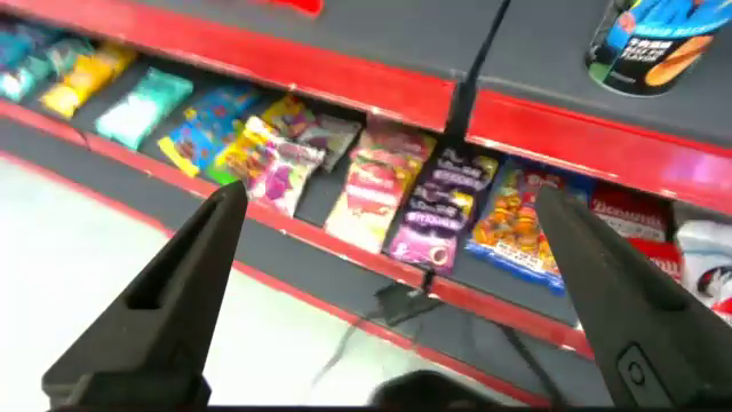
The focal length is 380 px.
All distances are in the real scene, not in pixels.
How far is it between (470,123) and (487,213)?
388 mm

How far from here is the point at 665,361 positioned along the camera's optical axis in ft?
0.226

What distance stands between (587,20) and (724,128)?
12.9 centimetres

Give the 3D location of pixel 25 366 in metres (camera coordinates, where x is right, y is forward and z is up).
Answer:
(-1.077, 1.179, -0.489)

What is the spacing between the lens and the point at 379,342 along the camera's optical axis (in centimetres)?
110.5

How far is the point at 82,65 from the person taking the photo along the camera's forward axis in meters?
0.920

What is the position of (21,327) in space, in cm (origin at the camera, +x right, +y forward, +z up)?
(-114.3, 123.2, -38.2)

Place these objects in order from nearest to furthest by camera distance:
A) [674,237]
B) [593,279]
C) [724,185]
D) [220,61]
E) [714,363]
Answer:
[714,363]
[593,279]
[724,185]
[220,61]
[674,237]

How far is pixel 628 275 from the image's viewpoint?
0.281ft

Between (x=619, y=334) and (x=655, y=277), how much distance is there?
0.050 ft

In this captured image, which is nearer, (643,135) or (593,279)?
(593,279)

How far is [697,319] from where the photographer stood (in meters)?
0.072

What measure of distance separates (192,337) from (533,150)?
266 mm

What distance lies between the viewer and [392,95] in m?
0.305

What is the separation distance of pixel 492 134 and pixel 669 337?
0.233 metres

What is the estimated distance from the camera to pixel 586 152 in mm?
265

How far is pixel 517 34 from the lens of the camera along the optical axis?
291 mm

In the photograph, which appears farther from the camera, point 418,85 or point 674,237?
point 674,237

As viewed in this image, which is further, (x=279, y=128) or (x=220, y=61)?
(x=279, y=128)

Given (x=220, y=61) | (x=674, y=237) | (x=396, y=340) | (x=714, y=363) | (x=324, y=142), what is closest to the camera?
(x=714, y=363)

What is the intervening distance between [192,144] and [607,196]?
784 millimetres

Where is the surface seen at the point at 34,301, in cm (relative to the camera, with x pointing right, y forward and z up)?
(-112.8, 126.6, -30.3)

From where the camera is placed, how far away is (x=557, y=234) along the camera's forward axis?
111 mm
